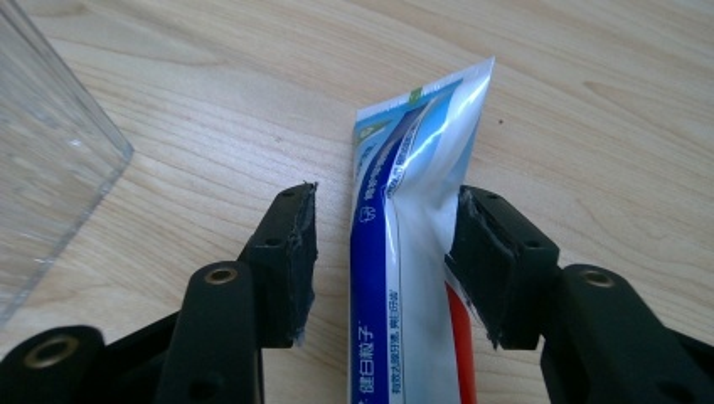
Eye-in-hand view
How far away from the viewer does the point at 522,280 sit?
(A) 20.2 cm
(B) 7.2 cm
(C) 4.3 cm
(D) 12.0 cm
(B) 7.2 cm
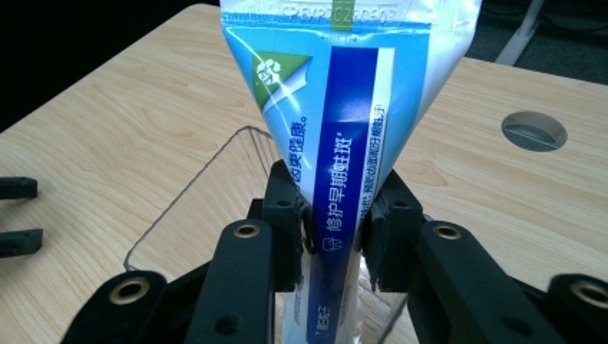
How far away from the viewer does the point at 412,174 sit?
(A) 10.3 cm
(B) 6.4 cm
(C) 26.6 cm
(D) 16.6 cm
(C) 26.6 cm
